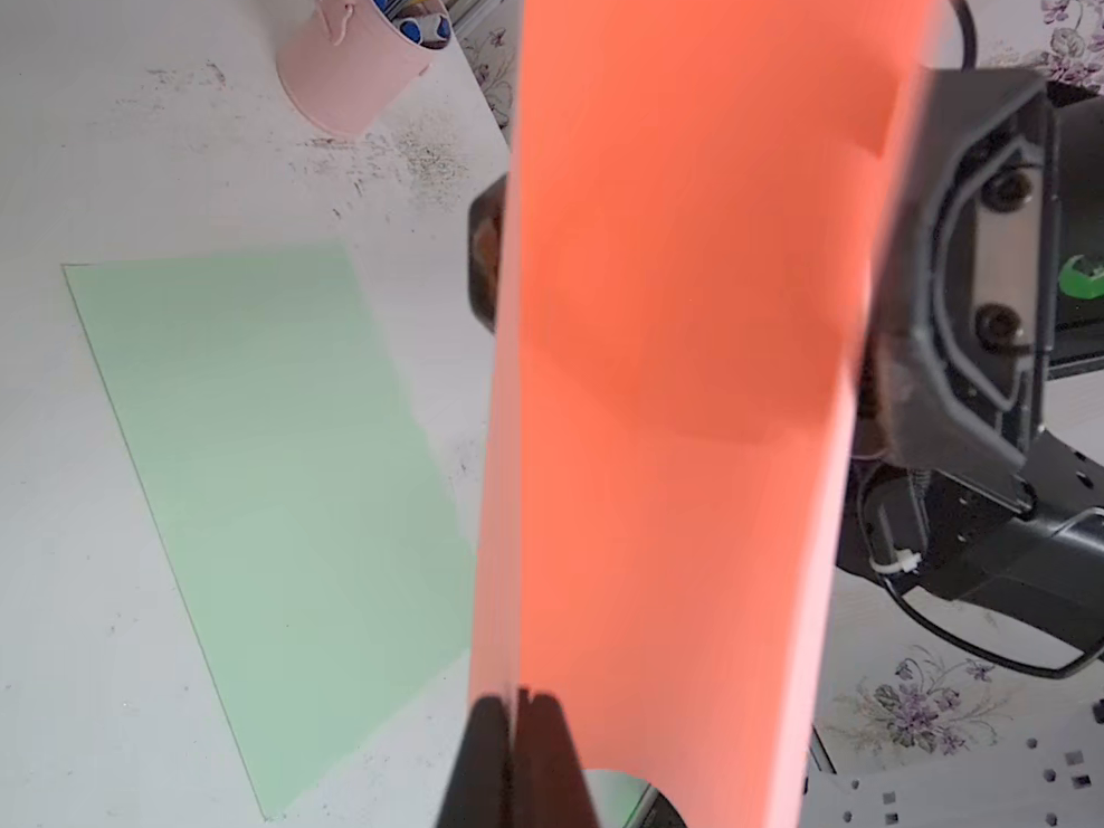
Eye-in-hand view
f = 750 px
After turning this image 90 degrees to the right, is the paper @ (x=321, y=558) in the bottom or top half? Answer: Top.
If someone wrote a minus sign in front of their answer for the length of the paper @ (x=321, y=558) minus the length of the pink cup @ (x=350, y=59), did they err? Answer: Yes.
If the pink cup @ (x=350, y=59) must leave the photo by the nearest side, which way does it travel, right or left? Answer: Left.
